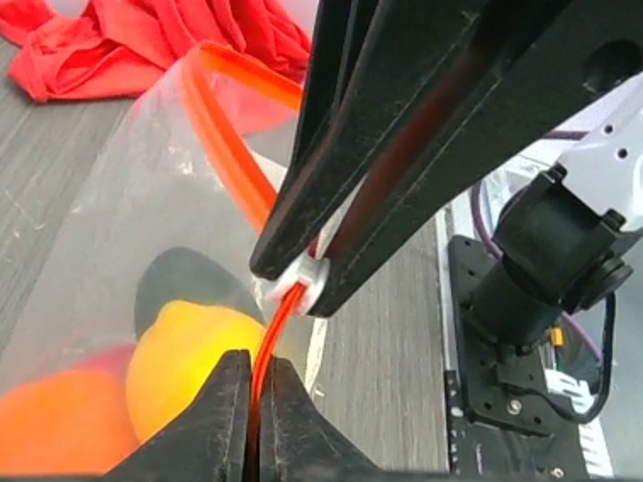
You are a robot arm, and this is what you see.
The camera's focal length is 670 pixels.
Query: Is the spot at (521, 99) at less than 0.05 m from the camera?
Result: no
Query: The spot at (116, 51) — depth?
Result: About 0.621 m.
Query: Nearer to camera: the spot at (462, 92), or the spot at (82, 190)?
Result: I'd say the spot at (462, 92).
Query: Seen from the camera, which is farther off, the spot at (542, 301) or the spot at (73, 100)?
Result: Looks like the spot at (73, 100).
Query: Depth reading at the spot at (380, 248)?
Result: I'd say 0.143 m.
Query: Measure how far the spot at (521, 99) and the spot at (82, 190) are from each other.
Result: My estimate is 0.448 m.
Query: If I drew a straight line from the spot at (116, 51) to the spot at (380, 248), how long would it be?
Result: Approximately 0.550 m.
